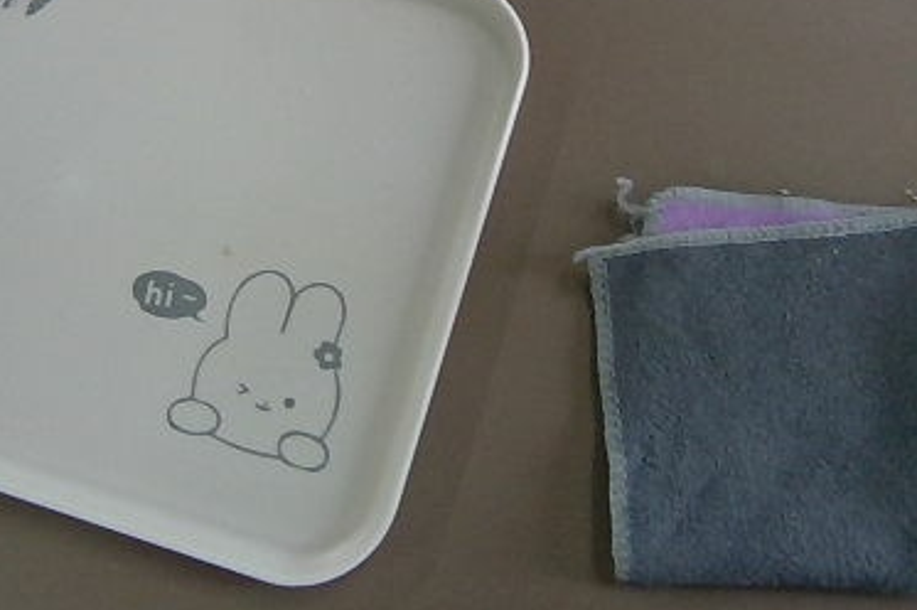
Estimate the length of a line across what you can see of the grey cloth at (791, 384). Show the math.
Actual span ≈ 12.0 cm
Edge pixels: (791, 212), (791, 586)
Span in the image = 586 − 212 = 374 px
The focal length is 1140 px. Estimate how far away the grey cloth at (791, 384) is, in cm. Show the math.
Depth = focal length × actual span ÷ span in the image = 1140 × 12.0 ÷ 374 = 36.6 cm
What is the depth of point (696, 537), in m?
0.362
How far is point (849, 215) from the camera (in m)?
0.389
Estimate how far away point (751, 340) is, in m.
0.380
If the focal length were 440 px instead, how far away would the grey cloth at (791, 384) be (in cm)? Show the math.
Depth = focal length × actual span ÷ span in the image = 440 × 12.0 ÷ 374 = 14.1 cm
